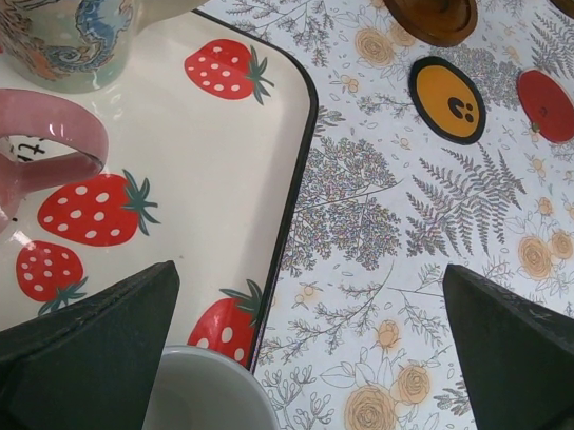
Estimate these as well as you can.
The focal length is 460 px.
Tell me the distance from the viewpoint to the spot at (272, 330). (in cm)
Roughly 29.5 cm from the viewpoint.
Tell me the distance from the viewpoint to the spot at (289, 320). (in cm)
Roughly 30.1 cm from the viewpoint.
Tell me the distance from the viewpoint to the white cup seen at (204, 415). (in cm)
Roughly 22.9 cm from the viewpoint.
Tell me the distance from the viewpoint to the spot at (78, 118). (in cm)
Roughly 18.6 cm from the viewpoint.
Tell me the distance from the viewpoint to the spot at (173, 132). (in cm)
Roughly 30.9 cm from the viewpoint.
Tell me the distance from the viewpoint to the spot at (352, 237). (in cm)
Roughly 33.6 cm from the viewpoint.
